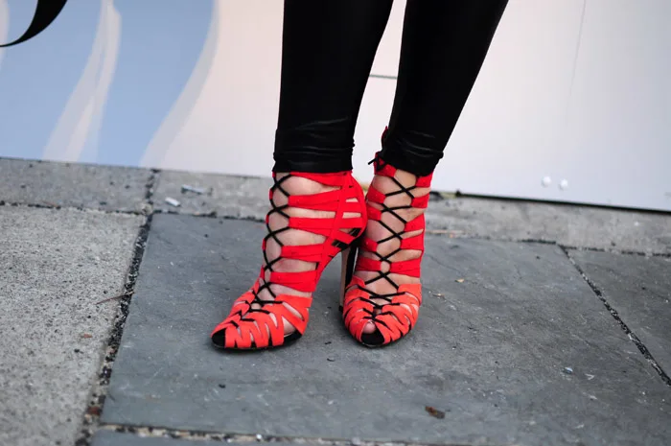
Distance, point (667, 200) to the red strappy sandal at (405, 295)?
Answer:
The distance of point (667, 200) from the red strappy sandal at (405, 295) is about 68.4 cm.
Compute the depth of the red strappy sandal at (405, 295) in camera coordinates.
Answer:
From the viewpoint of this photo, the red strappy sandal at (405, 295) is 129.8 cm away.
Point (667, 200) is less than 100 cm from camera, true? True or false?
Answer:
false
